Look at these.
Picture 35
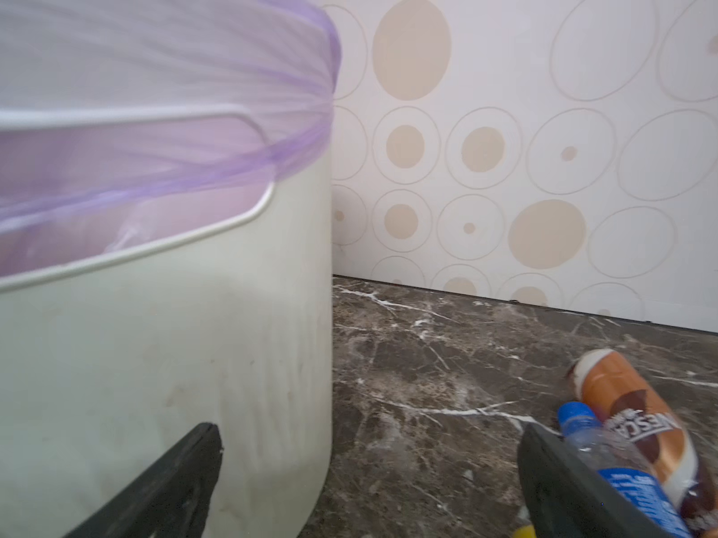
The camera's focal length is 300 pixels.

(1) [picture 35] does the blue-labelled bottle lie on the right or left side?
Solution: Right.
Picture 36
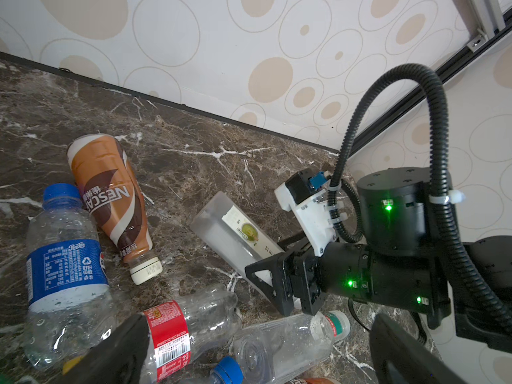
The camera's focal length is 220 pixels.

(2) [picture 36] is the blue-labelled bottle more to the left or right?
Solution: Left.
